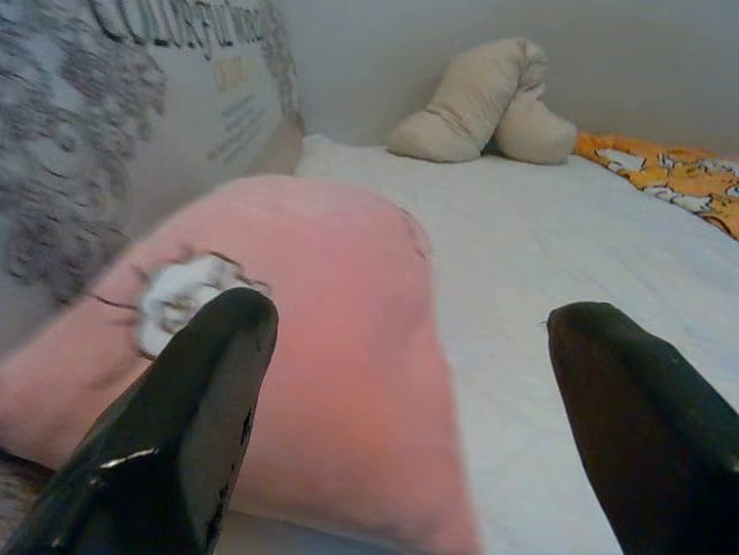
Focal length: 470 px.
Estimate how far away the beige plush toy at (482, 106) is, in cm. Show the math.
Physical span ~ 24.0 cm
Edge pixels: (482, 149), (484, 45)
Span in the image = sqrt((484 - 482)**2 + (149 - 45)**2) = 104 px
Depth = focal length * physical span / span in the image = 470 * 24.0 / 104 = 108.5 cm
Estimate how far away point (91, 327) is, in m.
0.230
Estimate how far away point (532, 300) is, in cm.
55.6
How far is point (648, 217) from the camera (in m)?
0.841
